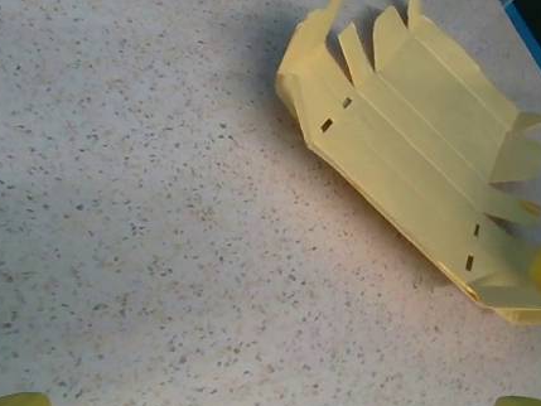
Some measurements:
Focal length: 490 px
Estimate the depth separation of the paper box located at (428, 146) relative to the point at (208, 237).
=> 5.9 inches.
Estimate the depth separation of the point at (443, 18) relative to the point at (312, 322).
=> 11.4 inches.
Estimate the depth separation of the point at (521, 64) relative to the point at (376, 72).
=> 7.0 inches.
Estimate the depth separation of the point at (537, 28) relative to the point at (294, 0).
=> 11.1 inches.
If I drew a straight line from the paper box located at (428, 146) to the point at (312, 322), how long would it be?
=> 8.4 inches.
